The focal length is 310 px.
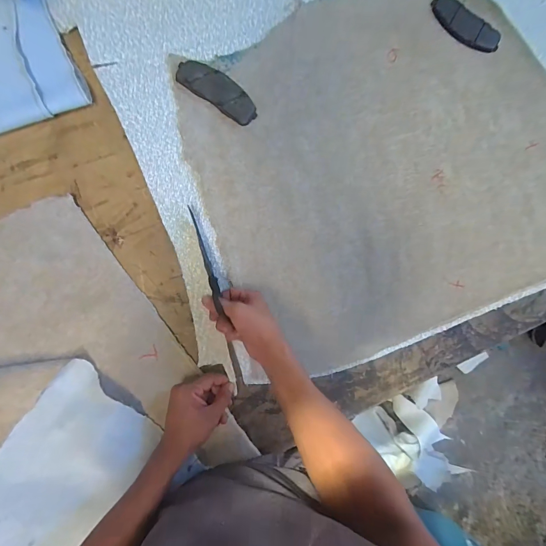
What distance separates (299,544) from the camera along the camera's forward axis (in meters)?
0.260

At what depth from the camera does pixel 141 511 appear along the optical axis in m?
0.376

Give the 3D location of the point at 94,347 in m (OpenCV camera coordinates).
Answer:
(-0.286, 0.119, 0.493)

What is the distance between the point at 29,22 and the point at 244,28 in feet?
1.148

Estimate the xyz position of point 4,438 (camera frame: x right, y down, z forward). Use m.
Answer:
(-0.415, 0.255, 0.469)

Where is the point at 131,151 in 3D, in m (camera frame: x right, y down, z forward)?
(-0.238, -0.204, 0.523)

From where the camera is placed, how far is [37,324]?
0.481 m

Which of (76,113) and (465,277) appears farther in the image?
(465,277)

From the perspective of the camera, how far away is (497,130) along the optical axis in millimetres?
630

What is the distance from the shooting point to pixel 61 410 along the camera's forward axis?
467 millimetres

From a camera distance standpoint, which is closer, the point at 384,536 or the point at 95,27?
the point at 384,536

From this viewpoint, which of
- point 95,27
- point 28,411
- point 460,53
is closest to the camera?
point 28,411

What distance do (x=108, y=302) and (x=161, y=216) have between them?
16.4 cm

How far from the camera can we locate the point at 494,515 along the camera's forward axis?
5.117 feet

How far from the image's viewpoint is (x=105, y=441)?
0.466m

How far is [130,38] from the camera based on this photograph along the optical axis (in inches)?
20.82

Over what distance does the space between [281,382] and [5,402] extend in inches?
16.60

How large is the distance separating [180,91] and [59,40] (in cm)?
20.7

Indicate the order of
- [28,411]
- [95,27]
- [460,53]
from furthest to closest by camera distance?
1. [460,53]
2. [95,27]
3. [28,411]

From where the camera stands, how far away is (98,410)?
0.463m

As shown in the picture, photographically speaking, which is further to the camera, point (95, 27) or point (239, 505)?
point (95, 27)

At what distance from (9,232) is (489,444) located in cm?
205.7

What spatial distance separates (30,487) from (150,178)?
51.3cm
